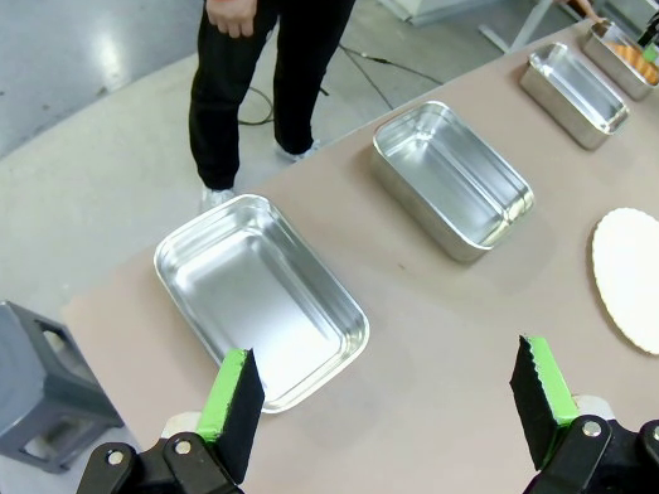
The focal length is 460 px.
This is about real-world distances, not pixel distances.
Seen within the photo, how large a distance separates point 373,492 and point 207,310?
23.4 cm

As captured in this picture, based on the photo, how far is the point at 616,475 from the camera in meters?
0.08

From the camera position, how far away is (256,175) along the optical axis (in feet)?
5.06

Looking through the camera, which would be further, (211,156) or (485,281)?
(211,156)

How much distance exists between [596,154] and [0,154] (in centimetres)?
185.0

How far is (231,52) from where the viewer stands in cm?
91.8

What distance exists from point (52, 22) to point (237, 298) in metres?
2.08

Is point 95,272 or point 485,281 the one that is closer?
point 485,281

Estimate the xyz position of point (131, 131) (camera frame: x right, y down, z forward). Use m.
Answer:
(-0.727, -0.415, 1.531)

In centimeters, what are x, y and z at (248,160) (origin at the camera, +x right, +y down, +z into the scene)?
(-28.3, -29.9, 156.1)

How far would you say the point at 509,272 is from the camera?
509 mm

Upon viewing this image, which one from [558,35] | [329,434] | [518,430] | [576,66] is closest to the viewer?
[329,434]

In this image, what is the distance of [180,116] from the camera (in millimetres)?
1595

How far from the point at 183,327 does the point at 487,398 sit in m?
0.31

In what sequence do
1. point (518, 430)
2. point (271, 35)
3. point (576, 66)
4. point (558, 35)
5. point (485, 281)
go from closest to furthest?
point (518, 430), point (485, 281), point (576, 66), point (558, 35), point (271, 35)

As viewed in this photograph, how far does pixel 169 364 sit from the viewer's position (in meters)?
0.40

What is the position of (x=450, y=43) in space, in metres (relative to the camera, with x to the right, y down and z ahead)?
(0.593, -1.009, 2.059)

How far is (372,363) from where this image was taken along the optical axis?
0.44 m

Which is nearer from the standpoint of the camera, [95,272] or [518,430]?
[518,430]

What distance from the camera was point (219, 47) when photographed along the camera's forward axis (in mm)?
906

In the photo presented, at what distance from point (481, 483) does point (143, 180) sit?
1.40 metres

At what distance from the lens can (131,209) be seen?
1.41 m

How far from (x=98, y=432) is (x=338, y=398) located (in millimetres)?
981
